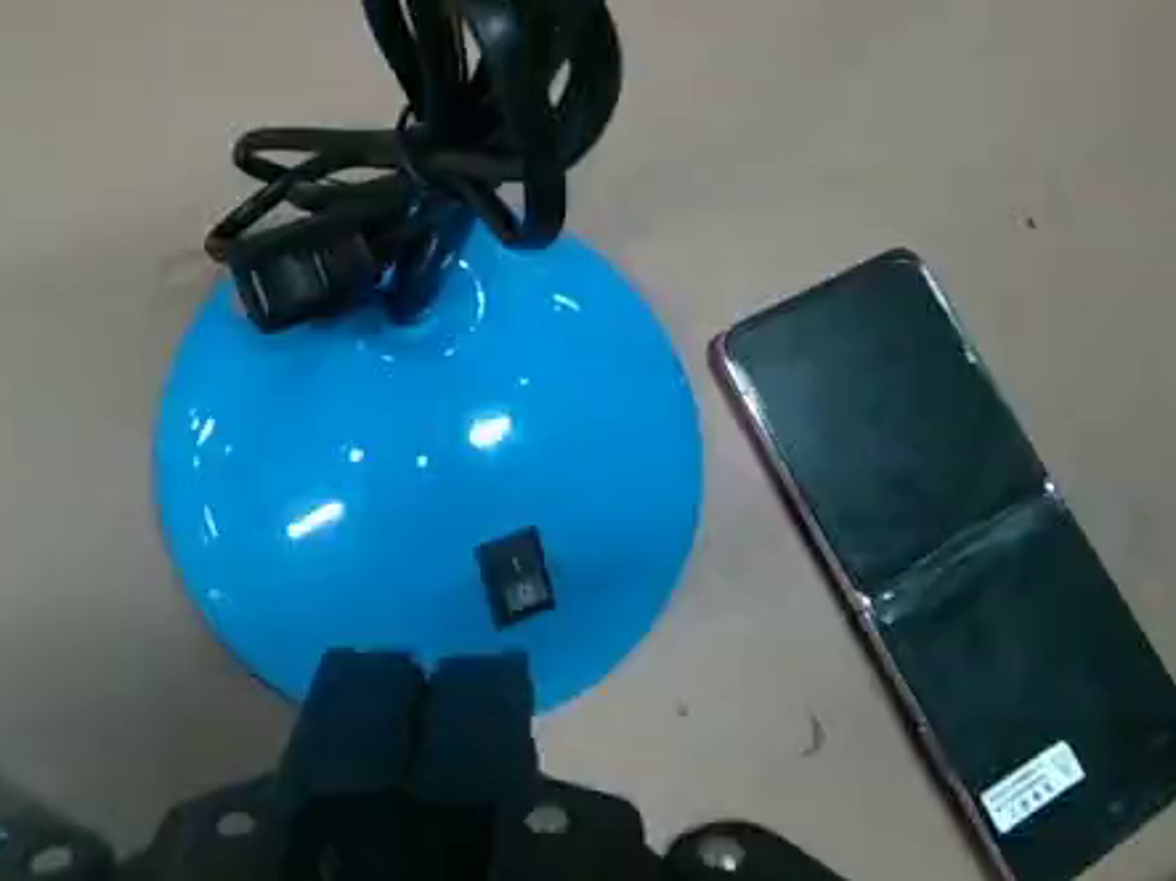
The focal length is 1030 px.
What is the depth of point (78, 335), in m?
0.26
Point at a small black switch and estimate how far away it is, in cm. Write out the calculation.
Location: (513, 579)
Endpoints: (504, 537), (528, 615)
Size in the image = sqrt((528 - 504)^2 + (615 - 537)^2) = 82 px
True size ≈ 1.8 cm
Depth = focal length * true size / size in the image = 1030 * 1.8 / 82 = 22.6 cm
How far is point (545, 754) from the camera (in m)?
0.26
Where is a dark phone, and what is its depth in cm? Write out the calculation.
Location: (959, 566)
Endpoints: (794, 296), (1121, 842)
Size in the image = sqrt((1121 - 794)^2 + (842 - 296)^2) = 636 px
True size ≈ 16.9 cm
Depth = focal length * true size / size in the image = 1030 * 16.9 / 636 = 27.4 cm
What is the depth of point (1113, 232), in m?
0.33
